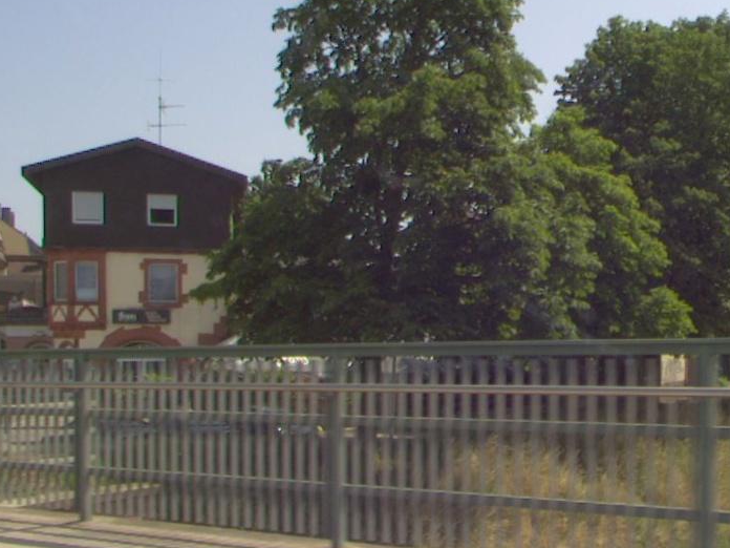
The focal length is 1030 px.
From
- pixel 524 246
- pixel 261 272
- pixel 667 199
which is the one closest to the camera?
pixel 524 246

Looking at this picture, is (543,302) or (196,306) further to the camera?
(196,306)

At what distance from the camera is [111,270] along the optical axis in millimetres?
46957

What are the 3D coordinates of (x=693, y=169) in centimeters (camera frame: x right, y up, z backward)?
(1294, 398, -3957)

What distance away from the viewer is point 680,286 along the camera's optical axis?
3892cm

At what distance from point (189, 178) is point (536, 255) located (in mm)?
27574

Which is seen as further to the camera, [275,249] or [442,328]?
[275,249]

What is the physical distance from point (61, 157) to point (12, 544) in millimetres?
40756

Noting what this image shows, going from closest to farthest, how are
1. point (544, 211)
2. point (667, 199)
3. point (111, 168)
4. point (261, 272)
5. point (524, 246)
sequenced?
point (524, 246)
point (544, 211)
point (261, 272)
point (667, 199)
point (111, 168)

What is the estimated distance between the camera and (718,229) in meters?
39.0

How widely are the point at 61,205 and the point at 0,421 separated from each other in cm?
3943

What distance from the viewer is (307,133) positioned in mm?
29000

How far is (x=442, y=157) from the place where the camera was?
77.1 feet

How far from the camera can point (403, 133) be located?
2302cm

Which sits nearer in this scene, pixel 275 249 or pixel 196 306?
pixel 275 249

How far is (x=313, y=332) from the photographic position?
23881 mm

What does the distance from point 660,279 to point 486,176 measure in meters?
16.4

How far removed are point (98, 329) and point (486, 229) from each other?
2781 cm

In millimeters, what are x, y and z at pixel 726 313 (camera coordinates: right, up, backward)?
(14348, -1437, -39452)

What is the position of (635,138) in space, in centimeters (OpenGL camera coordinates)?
(1039, 503, -3898)

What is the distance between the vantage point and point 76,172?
4684cm

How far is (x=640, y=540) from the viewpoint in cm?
2717

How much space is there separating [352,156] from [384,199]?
1284 millimetres
